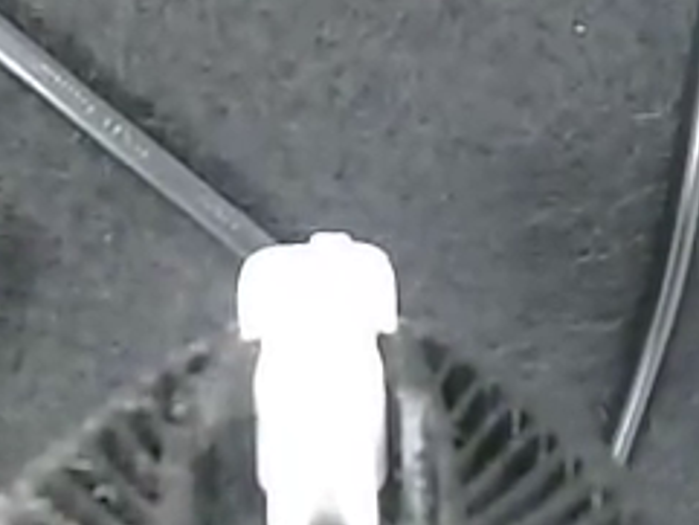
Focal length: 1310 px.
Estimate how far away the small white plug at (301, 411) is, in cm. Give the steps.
True size ≈ 1.2 cm
Opposite edges: (256, 411), (384, 411)
Size in the image = 384 - 256 = 128 px
Depth = focal length × true size / size in the image = 1310 × 1.2 / 128 = 12.3 cm
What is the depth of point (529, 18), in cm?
16.4
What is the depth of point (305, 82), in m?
0.164
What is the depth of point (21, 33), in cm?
16.1
